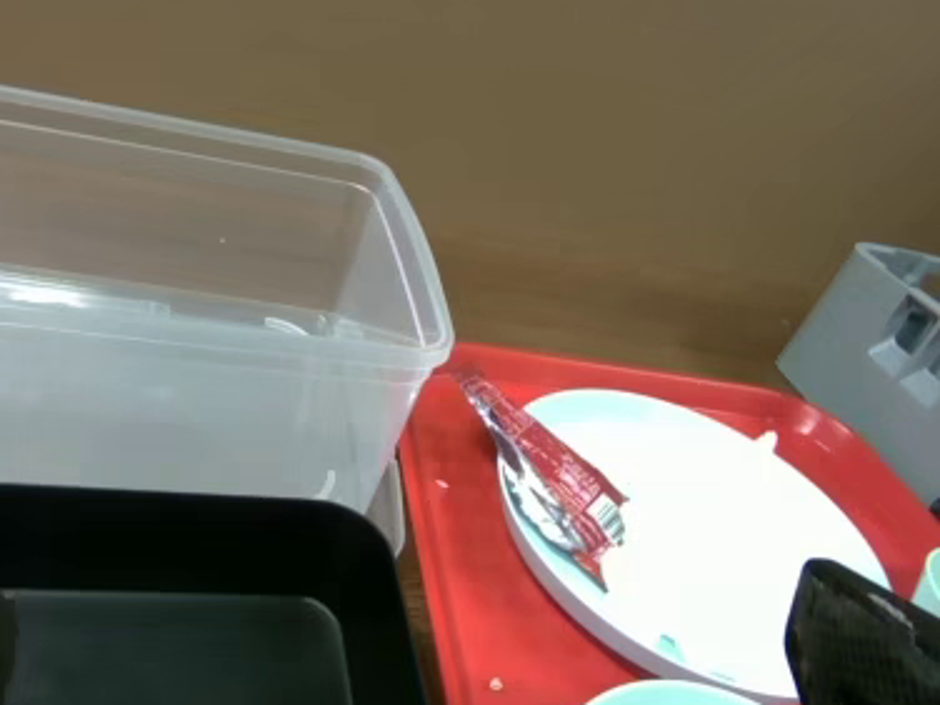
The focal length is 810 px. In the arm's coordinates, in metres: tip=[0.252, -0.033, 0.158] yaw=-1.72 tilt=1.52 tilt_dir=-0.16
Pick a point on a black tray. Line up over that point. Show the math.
Black tray: at (213, 648)
Where the gripper would land: below the picture
Error right in the picture ≈ -0.022 m
Error up in the picture ≈ 0.118 m
Picture right, in the arm's axes = (cos(yaw), sin(yaw)) = (cos(-1.72), sin(-1.72)) = (-0.149, -0.989)
Picture up, in the arm's axes = (-sin(yaw), cos(yaw)) = (0.989, -0.149)
Move = error right · picture right + error up · picture up = -0.022 · (-0.149, -0.989) + 0.118 · (0.989, -0.149) = (0.120, 0.004) m
Goal = tip + move = (0.252, -0.033) + (0.120, 0.004) = (0.372, -0.029) m
Distance to move = √(0.120² + 0.004²) = 0.120 m
Lined up to begin with (within 0.02 m)? 0.120 ≥ 0.02, so no
